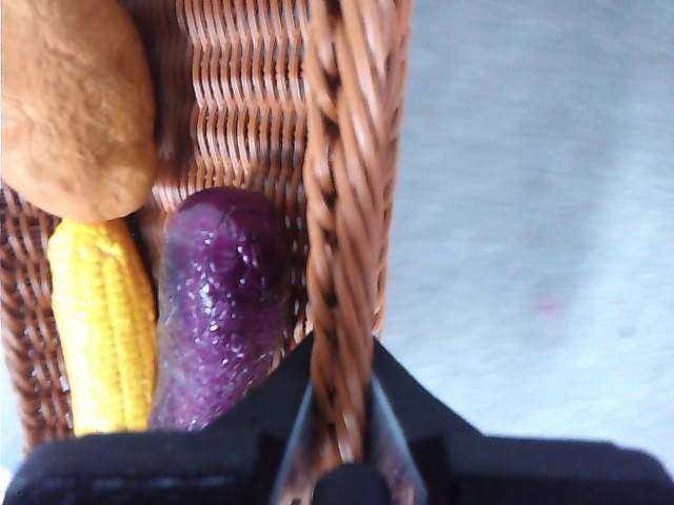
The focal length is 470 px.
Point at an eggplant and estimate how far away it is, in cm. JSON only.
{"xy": [220, 305], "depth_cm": 13.9}
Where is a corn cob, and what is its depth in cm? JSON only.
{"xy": [100, 326], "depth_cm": 19.5}
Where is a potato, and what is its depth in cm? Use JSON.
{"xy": [67, 105], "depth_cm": 16.4}
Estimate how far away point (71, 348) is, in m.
0.197
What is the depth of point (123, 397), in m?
0.200
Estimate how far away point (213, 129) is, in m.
0.189
